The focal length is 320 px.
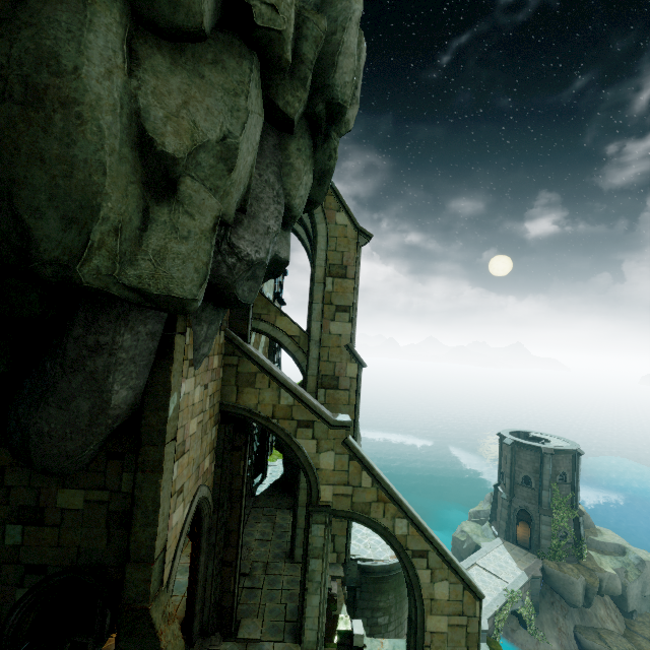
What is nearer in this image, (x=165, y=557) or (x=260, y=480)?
(x=165, y=557)

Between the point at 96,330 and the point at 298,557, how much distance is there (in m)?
14.2

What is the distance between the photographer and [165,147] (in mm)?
5504

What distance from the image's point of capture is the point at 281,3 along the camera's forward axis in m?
6.20

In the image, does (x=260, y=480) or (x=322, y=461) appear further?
(x=260, y=480)

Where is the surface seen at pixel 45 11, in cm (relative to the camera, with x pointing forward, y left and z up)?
(458, 394, 442)

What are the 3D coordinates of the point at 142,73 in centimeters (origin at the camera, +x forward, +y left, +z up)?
(538, 302, 416)

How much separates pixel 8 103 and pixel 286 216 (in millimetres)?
5814

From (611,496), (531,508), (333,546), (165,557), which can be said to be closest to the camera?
(165,557)

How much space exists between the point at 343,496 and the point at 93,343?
8.99m

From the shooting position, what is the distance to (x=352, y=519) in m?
11.2

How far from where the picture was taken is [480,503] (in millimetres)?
41438

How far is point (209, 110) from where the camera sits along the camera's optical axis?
6105mm

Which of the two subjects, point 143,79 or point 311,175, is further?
point 311,175

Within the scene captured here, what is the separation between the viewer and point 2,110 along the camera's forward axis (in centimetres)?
462

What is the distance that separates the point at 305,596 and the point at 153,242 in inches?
468

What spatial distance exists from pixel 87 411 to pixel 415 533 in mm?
10688

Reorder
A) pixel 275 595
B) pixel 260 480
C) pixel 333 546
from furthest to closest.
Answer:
pixel 260 480 → pixel 333 546 → pixel 275 595

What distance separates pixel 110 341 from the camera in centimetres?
614

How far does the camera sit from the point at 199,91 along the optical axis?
19.7 ft

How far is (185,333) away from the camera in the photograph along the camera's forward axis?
7.81 m

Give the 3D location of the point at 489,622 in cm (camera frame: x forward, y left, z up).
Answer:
(2278, -1150, -2082)

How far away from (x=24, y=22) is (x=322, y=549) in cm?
1400
